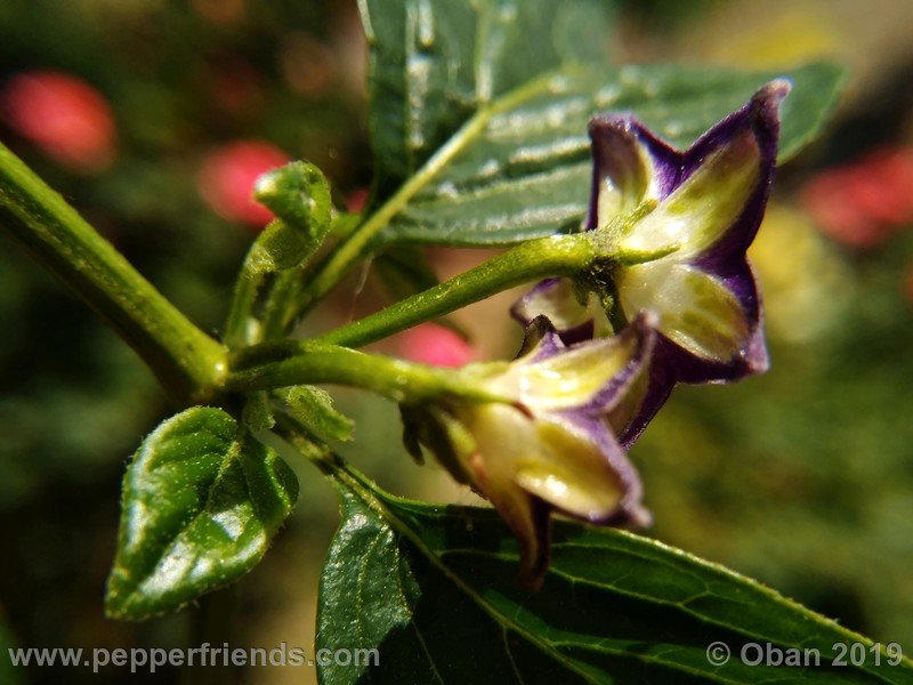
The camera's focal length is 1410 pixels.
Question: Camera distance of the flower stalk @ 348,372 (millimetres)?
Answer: 64 millimeters.

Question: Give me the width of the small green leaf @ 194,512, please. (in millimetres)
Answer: 8 millimeters.

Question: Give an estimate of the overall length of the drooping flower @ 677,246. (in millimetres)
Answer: 20 millimeters.

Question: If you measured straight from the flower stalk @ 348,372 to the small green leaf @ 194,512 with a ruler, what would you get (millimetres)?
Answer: 11 millimeters.

